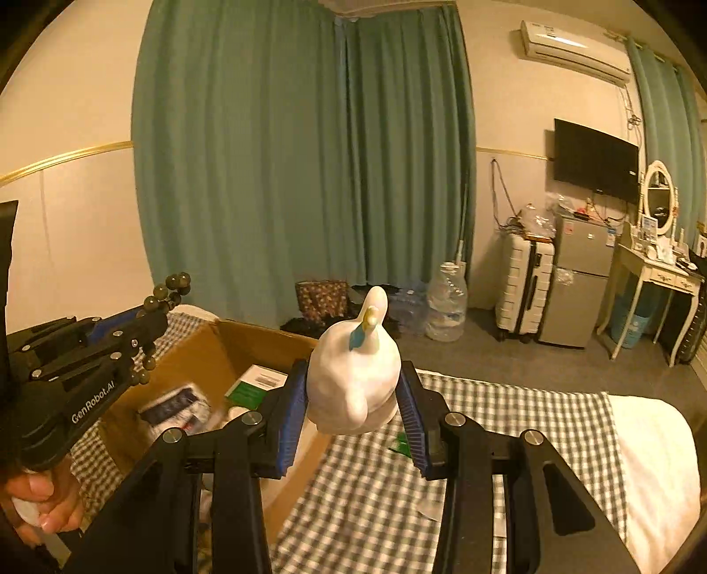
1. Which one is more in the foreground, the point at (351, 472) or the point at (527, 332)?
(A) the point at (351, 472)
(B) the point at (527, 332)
A
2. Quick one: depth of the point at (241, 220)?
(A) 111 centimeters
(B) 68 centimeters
A
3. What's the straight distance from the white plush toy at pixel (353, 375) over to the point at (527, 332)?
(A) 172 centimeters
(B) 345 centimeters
A
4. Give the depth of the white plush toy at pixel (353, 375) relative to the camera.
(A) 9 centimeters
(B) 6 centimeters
A
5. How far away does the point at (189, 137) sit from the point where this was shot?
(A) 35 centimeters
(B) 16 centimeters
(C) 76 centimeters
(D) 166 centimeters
C
